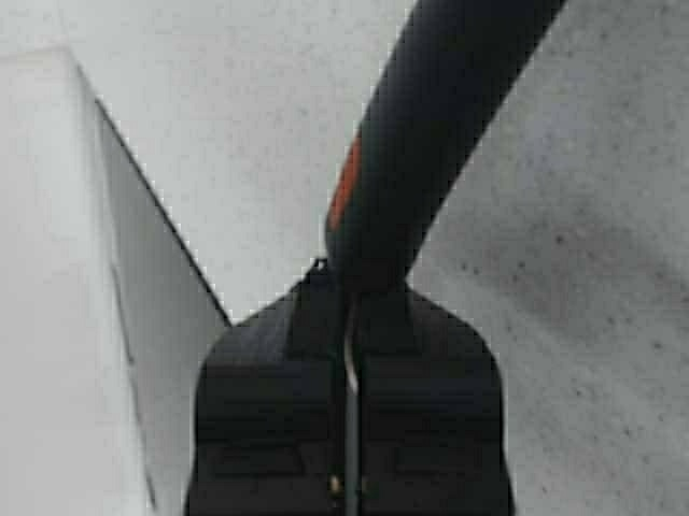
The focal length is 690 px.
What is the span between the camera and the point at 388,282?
0.363 feet

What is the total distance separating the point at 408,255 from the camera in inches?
4.22
